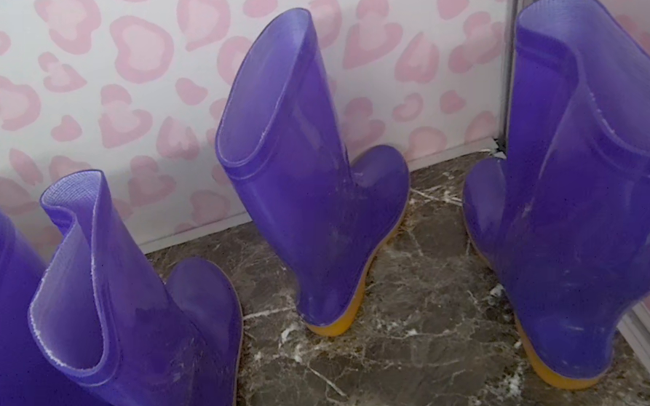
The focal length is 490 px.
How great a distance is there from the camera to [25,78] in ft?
1.61

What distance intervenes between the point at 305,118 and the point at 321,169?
5.7 cm

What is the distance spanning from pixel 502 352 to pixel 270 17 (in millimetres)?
385

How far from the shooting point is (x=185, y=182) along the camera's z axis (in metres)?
0.63

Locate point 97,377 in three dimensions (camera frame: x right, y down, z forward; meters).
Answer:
(-0.114, 0.081, 0.230)

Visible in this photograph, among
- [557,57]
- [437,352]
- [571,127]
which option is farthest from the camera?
[437,352]

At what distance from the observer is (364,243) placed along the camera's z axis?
53.8 cm

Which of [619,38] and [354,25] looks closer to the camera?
[619,38]

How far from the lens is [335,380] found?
0.49m

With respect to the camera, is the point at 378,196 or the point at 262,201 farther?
the point at 378,196

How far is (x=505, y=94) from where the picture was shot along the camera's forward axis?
650 mm

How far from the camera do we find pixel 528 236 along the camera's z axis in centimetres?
38.9

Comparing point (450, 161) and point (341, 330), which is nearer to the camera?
point (341, 330)

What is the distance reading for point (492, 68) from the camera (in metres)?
0.63

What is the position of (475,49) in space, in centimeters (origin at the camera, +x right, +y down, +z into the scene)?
(17.1, -16.8, 60.3)

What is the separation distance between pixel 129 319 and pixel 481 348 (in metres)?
0.34

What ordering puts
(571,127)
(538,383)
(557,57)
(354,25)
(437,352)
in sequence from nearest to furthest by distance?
(571,127) < (557,57) < (538,383) < (437,352) < (354,25)

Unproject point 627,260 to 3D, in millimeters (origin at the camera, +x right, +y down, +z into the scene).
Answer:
(169, 30, 311)

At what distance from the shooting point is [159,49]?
1.665 feet

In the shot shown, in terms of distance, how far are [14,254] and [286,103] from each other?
21.6 centimetres

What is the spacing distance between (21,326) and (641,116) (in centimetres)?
37.6

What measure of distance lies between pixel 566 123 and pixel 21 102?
52.4 cm

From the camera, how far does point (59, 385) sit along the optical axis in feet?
1.05
